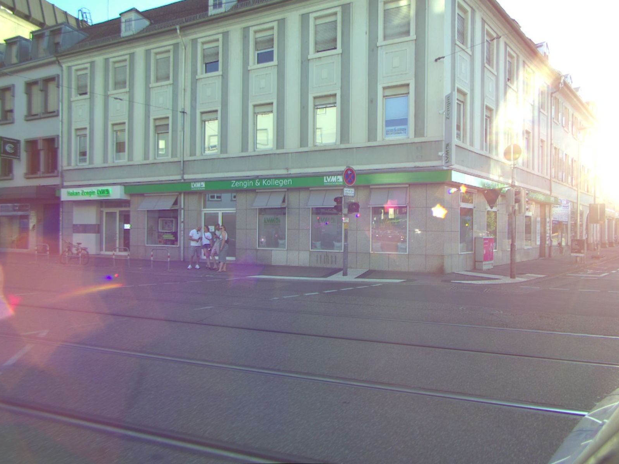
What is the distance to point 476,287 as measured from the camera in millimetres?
11261

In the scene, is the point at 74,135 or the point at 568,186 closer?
the point at 74,135

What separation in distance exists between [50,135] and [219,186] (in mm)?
12330

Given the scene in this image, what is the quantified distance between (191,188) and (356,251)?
27.1 feet

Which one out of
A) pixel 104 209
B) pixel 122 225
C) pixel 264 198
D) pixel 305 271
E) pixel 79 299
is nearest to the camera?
pixel 79 299

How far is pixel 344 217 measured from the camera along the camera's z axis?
1354cm

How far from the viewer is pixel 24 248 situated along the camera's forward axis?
73.8 ft

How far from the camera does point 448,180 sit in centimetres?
1415

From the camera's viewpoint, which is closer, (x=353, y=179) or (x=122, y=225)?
(x=353, y=179)

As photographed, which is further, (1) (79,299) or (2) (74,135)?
(2) (74,135)

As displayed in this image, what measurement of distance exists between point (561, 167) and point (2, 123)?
120 ft

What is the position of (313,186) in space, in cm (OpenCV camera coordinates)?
(15, -182, 1606)

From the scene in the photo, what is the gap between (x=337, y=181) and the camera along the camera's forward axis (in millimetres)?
15355

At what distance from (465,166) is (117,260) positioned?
16.6 m

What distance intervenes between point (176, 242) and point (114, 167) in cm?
559

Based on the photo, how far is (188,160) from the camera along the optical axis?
18431 mm

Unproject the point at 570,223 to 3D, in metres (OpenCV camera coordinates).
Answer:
(18.92, -0.62, 28.95)

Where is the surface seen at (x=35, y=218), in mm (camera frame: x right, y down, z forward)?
(-16463, -781, 22223)

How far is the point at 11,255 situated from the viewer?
20.9 meters

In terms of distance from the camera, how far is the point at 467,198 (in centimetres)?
1669

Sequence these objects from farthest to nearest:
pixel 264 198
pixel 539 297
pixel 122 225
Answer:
1. pixel 122 225
2. pixel 264 198
3. pixel 539 297

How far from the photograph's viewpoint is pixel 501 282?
12.7m

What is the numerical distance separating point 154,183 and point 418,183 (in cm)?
1237
